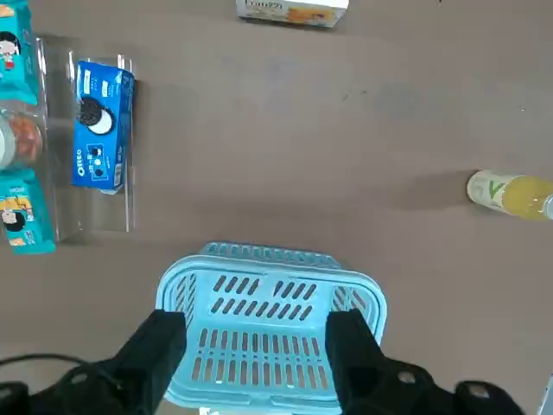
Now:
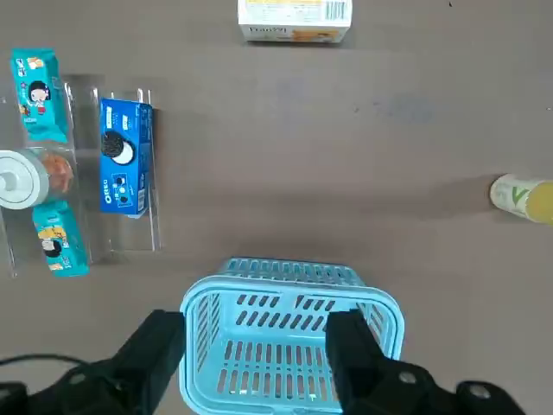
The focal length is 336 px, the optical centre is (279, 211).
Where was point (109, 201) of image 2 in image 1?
[82, 173]
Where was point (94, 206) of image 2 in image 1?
[64, 179]
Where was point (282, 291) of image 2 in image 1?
[266, 273]
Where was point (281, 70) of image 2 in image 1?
[272, 50]
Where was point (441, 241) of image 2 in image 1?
[419, 233]
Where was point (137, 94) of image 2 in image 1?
[118, 61]
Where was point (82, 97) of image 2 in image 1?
[55, 60]
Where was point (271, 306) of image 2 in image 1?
[249, 293]
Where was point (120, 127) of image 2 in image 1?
[99, 93]
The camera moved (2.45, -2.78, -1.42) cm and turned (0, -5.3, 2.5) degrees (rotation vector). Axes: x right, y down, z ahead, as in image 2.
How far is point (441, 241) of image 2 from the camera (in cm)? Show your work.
Same point in image 1: (419, 233)
Lens distortion: small
Without the rotation = (419, 233) rotated by (0, 5.3, -2.5) degrees = (458, 227)
Disparity in x = 458 - 441 = 17 px
Pixels from centre = 458 - 279 = 179 px
Depth = (focal length * move right - pixels from centre * move ahead) / disparity = (336 * 2.45 - 179 * (-1.42)) / 17 = (823.2 - (-254.18)) / 17 = 1077.38 / 17 = 63.4 cm
